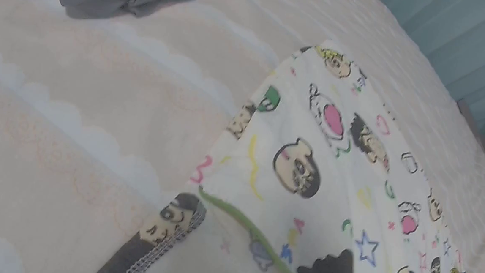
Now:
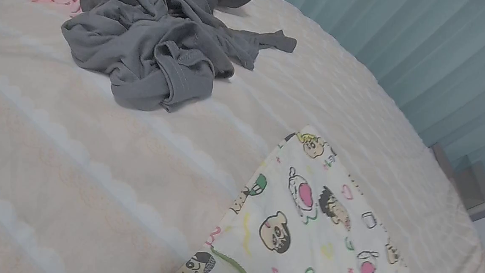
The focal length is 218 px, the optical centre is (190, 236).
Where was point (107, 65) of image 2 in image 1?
out of view
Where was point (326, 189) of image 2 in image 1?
[357, 117]
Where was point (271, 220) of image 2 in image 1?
[289, 149]
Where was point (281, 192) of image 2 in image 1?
[301, 113]
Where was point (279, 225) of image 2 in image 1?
[301, 157]
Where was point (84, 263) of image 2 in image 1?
[7, 219]
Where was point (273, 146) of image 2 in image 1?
[284, 56]
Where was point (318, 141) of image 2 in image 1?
[343, 59]
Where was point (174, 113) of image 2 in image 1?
[143, 18]
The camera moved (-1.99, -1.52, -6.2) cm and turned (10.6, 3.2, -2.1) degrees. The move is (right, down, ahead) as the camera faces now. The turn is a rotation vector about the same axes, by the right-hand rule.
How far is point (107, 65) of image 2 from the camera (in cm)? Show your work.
In image 1: out of view, so can't triangulate
Estimated depth ≈ 17.6 cm
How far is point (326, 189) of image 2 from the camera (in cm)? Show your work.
In image 1: (357, 117)
Lens distortion: too large to triangulate
Estimated depth ≈ 24.4 cm
